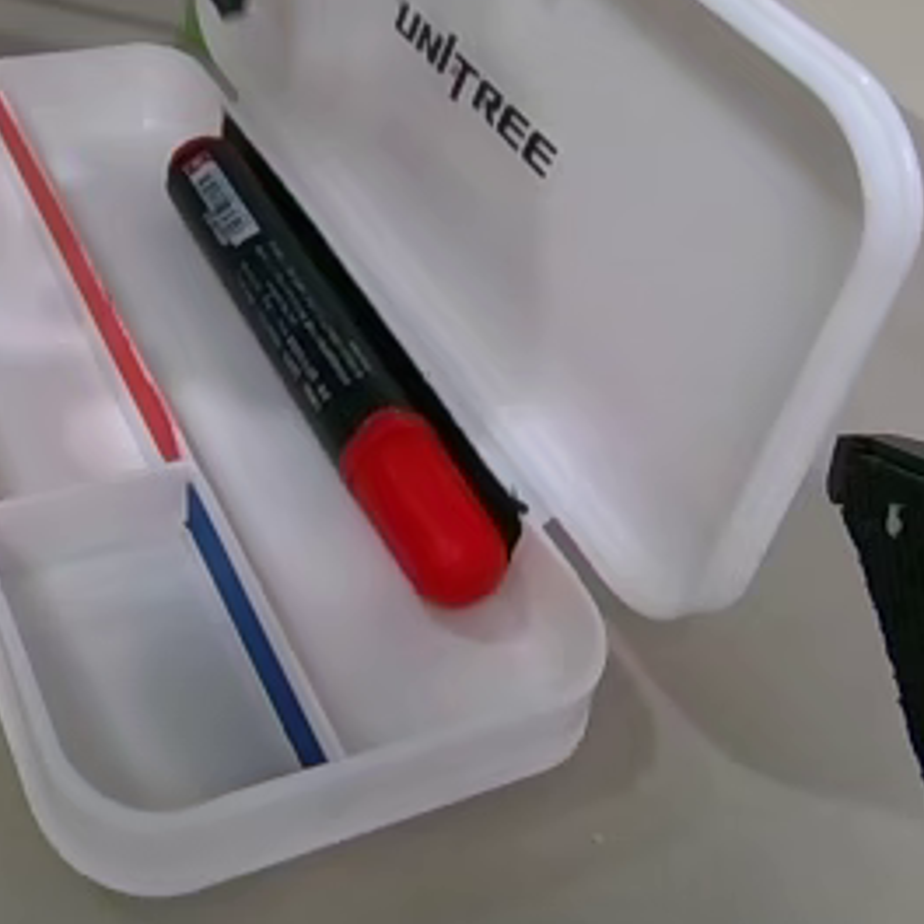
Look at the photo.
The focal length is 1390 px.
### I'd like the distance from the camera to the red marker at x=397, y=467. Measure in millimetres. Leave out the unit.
210

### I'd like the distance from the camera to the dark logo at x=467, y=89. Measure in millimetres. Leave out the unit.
215

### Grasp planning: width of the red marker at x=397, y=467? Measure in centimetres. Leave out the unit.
1.5

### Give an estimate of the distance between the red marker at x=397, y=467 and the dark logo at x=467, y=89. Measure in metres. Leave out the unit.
0.060

